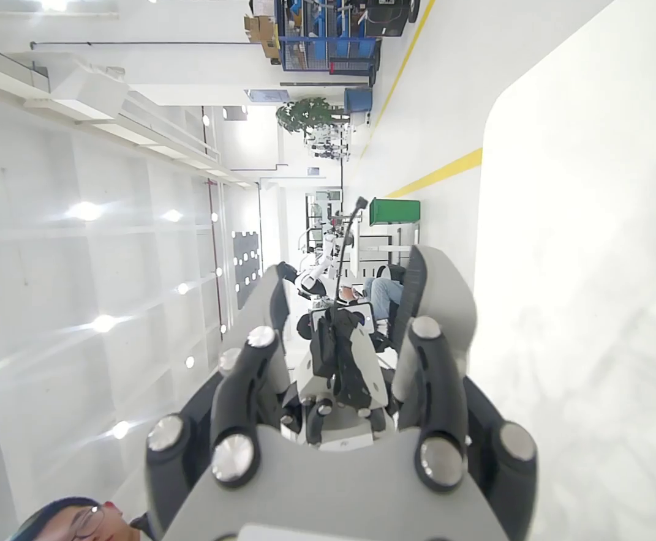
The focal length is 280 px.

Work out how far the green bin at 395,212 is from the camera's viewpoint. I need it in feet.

approximately 8.3 feet

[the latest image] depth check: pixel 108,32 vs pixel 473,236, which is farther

pixel 108,32

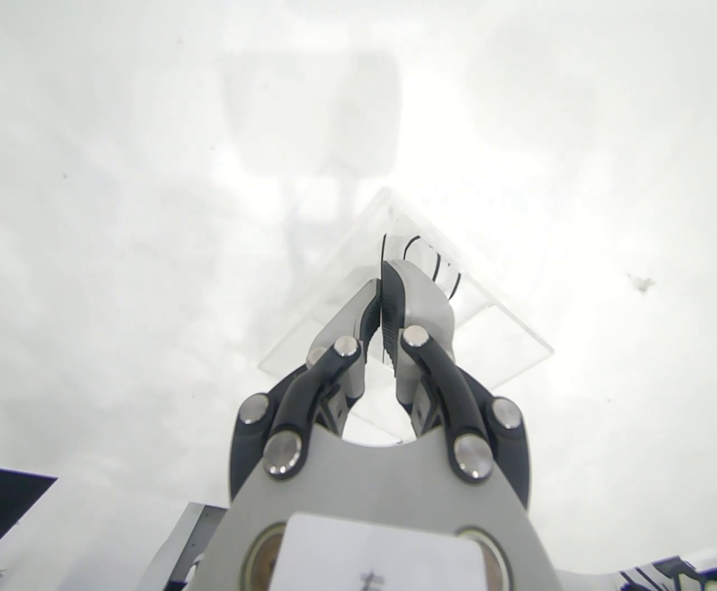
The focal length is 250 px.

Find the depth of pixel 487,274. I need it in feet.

approximately 0.5 feet

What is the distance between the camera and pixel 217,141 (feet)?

approximately 0.3 feet

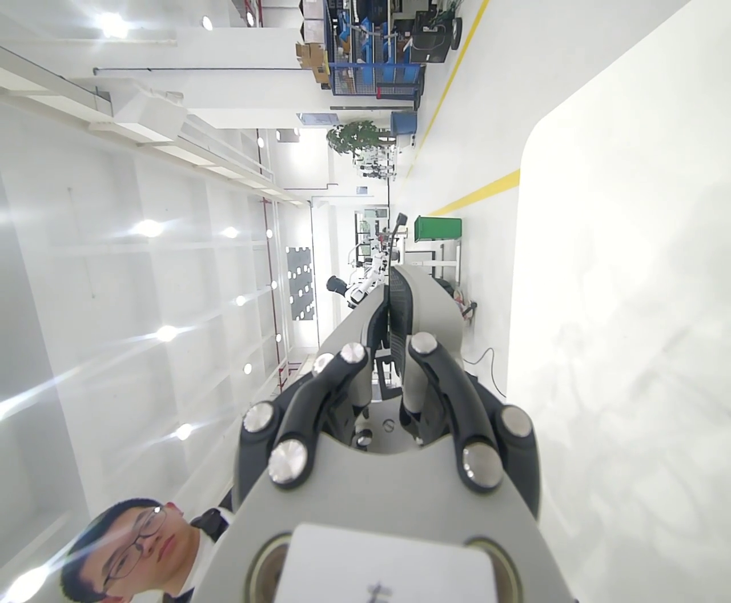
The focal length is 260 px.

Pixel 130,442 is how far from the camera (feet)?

approximately 11.7 feet

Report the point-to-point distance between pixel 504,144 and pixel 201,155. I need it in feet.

approximately 16.8 feet

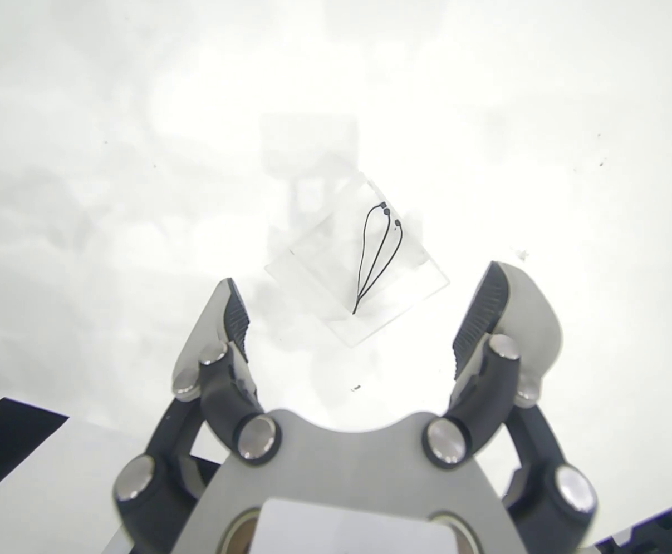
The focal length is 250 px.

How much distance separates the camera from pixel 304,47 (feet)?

approximately 0.5 feet

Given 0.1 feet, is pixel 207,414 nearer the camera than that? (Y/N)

N

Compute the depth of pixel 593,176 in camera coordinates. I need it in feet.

approximately 0.5 feet

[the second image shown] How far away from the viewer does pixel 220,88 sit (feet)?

approximately 0.3 feet

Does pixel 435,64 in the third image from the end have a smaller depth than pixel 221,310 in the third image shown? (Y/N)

Y

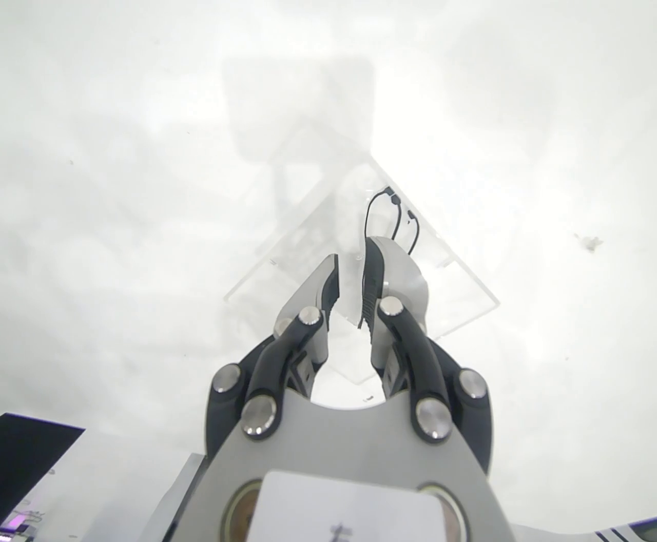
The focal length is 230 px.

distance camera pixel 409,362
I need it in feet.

approximately 0.2 feet

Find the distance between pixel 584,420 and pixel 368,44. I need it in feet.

approximately 1.2 feet

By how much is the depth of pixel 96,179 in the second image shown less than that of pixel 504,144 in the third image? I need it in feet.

5.4 feet

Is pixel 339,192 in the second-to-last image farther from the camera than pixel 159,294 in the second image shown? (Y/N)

Y

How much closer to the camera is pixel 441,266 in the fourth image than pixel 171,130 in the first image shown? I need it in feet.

17.5 feet

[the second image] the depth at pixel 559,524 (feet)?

approximately 1.0 feet

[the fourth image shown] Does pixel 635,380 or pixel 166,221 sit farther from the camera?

pixel 635,380

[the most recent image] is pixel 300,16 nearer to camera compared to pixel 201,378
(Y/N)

Y

